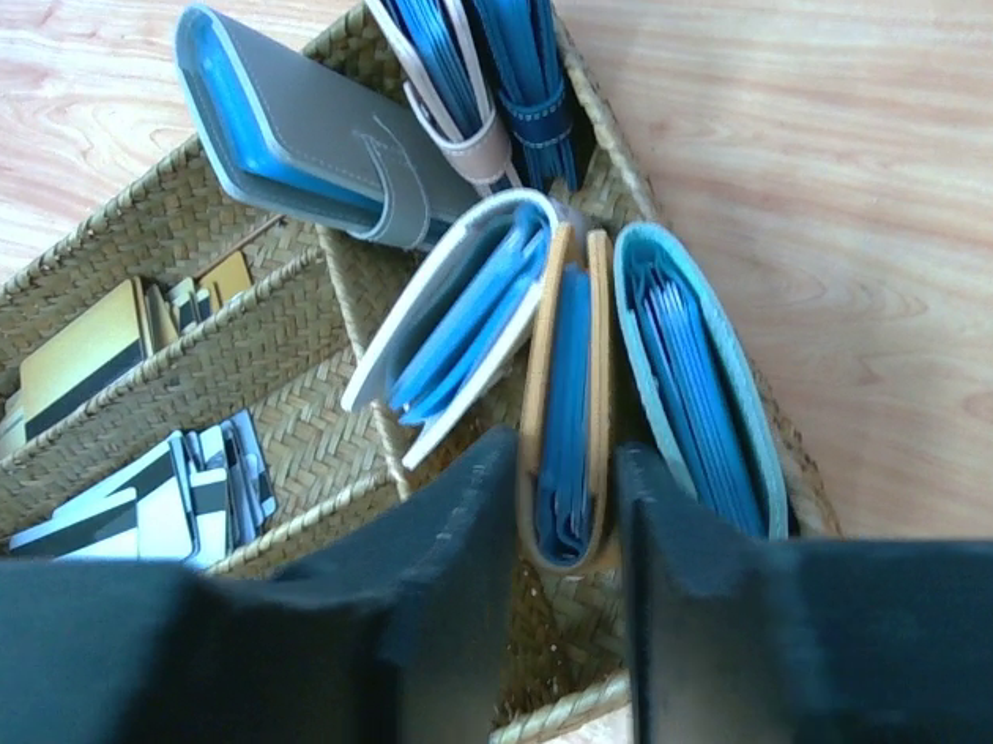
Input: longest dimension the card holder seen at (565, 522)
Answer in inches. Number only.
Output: 2.8
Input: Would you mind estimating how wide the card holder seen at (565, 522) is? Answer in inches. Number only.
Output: 0.7
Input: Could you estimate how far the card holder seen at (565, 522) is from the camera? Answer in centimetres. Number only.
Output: 12.7
